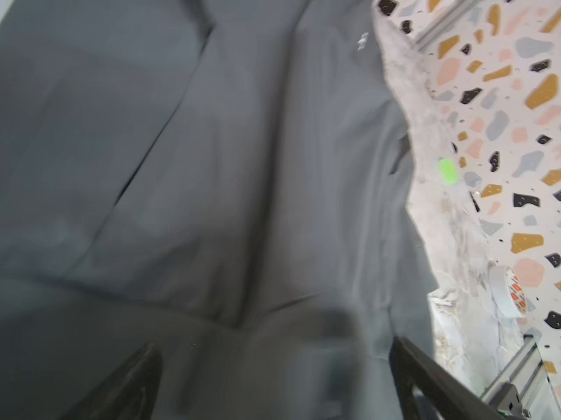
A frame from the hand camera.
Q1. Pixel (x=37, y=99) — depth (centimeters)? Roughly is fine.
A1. Close to 12 centimeters.

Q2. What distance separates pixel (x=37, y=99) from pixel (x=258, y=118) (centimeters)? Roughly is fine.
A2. Estimated: 13 centimeters.

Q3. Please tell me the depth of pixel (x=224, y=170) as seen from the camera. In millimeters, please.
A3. It's about 174 millimeters away.

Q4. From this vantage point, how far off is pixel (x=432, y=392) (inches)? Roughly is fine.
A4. It's about 3 inches away.

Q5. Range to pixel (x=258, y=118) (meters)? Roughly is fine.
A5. Approximately 0.19 meters.

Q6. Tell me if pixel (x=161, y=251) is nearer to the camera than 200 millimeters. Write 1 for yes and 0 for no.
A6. 1

